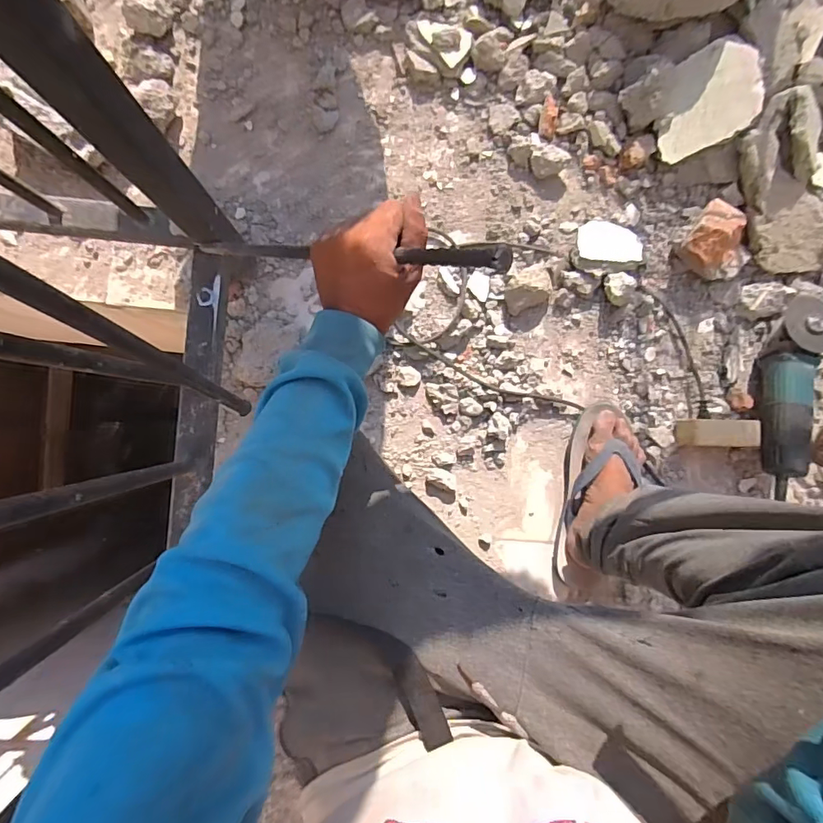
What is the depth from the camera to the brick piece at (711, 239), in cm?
75.0
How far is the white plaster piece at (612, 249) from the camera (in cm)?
75.6
